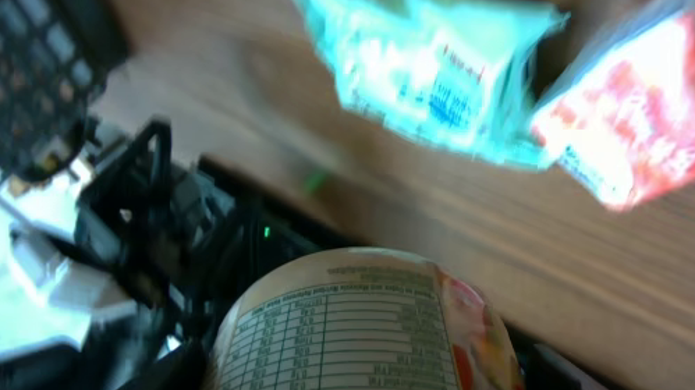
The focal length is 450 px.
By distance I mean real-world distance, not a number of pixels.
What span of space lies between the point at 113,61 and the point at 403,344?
0.469 meters

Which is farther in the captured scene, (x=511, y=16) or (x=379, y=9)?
(x=379, y=9)

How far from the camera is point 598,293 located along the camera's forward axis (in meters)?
0.263

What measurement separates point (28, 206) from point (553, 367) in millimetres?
2510

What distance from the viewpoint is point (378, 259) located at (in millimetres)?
87

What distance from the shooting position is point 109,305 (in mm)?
293

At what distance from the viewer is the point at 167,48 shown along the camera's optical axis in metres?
0.398

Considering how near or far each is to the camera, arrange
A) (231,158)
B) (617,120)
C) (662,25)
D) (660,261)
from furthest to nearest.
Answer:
1. (231,158)
2. (660,261)
3. (617,120)
4. (662,25)

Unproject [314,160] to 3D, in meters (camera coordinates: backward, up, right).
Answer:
(-0.376, 0.028, -0.027)

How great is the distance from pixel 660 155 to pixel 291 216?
1.209 ft

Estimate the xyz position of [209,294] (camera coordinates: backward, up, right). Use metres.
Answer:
(-0.293, -0.064, -0.088)

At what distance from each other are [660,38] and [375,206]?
0.833 ft

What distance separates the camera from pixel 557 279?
10.94 inches

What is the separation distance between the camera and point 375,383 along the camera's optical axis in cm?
6.5

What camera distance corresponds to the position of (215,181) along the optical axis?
53.0 cm

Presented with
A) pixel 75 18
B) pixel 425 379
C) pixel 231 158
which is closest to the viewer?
pixel 425 379

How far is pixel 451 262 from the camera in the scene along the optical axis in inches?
13.73

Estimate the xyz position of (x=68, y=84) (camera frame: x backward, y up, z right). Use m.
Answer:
(-0.419, 0.100, -0.252)

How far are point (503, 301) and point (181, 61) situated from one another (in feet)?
1.100

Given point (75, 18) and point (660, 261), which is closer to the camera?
point (660, 261)

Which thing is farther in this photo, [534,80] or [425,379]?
[534,80]

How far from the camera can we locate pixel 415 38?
186mm

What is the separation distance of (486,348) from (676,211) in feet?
0.551
